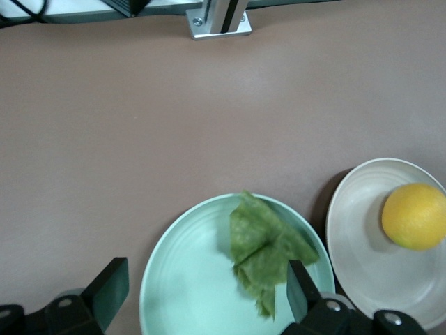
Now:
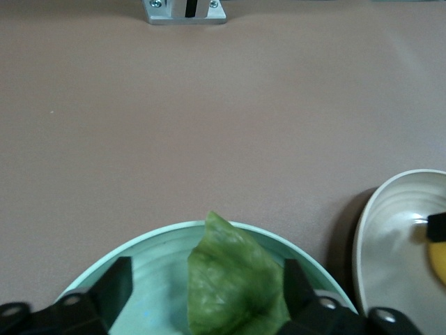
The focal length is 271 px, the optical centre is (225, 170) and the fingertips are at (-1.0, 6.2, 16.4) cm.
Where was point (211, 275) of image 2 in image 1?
[242, 224]
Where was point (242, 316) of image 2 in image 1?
[258, 246]
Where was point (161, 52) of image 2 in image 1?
[203, 65]
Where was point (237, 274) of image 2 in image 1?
[256, 224]
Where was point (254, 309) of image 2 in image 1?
[265, 242]
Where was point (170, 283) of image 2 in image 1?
[216, 227]
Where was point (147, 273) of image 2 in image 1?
[203, 222]
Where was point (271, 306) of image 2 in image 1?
[274, 241]
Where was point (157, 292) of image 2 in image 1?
[209, 232]
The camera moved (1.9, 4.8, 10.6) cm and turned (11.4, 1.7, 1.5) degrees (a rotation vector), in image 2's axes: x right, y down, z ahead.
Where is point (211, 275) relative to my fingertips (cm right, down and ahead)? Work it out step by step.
In image 1: (242, 224)
Lens distortion: small
Corrected for the turn = (242, 224) rotated by (-11.4, -1.7, -1.5) degrees = (237, 283)
Disparity in x = 237 - 211 = 26 px
Pixels from centre = 237 - 225 = 12 px
Depth = (focal length * move right - pixels from centre * move ahead) / disparity = (271 * 1.9 - 12 * 10.6) / 26 = (514.9 - 127.2) / 26 = 387.7 / 26 = 14.9 cm
Right of the camera = (x - centre x) * depth / focal length = (211 - 225) * 14.9 / 271 = -0.8 cm
Down from the camera = (y - centre y) * depth / focal length = (275 - 170) * 14.9 / 271 = 5.8 cm
Offset = (right, down, depth) - fingertips = (-0.8, 5.8, 14.9) - (-1.0, 6.2, 16.4) = (0.2, -0.4, -1.5) cm
Between the fingers? yes
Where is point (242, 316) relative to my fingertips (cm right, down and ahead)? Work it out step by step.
In image 1: (258, 246)
Lens distortion: small
Corrected for the turn = (258, 246) rotated by (-11.4, -1.7, -1.5) degrees = (255, 307)
Disparity in x = 255 - 242 = 13 px
Pixels from centre = 255 - 225 = 30 px
Depth = (focal length * move right - pixels from centre * move ahead) / disparity = (271 * 1.9 - 30 * 10.6) / 13 = (514.9 - 318) / 13 = 196.9 / 13 = 15.1 cm
Right of the camera = (x - centre x) * depth / focal length = (242 - 225) * 15.1 / 271 = 0.9 cm
Down from the camera = (y - centre y) * depth / focal length = (316 - 170) * 15.1 / 271 = 8.1 cm
Offset = (right, down, depth) - fingertips = (0.9, 8.1, 15.1) - (-1.0, 6.2, 16.4) = (1.9, 1.9, -1.3) cm
Between the fingers? no
